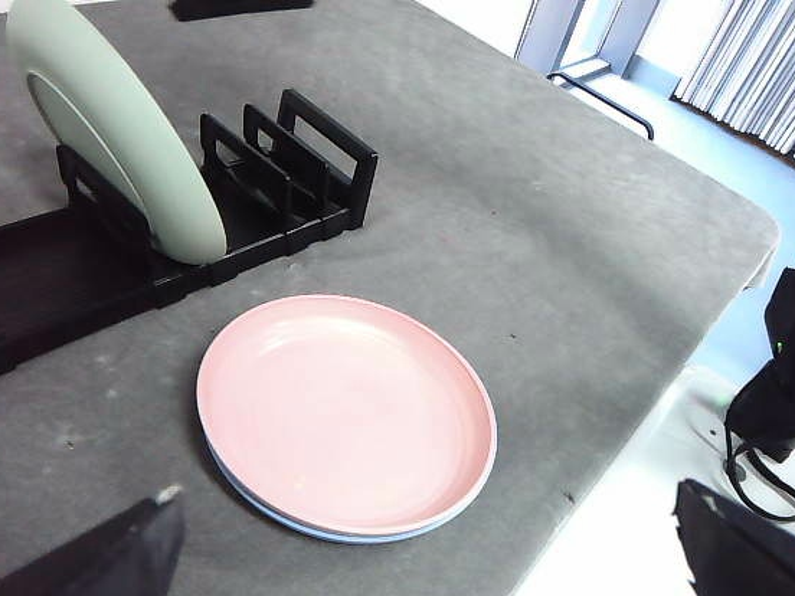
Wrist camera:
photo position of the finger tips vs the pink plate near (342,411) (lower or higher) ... lower
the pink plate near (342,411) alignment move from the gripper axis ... 6.5 cm left, 13.5 cm down
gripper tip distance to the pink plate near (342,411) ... 34.8 cm
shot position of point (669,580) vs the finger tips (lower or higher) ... lower
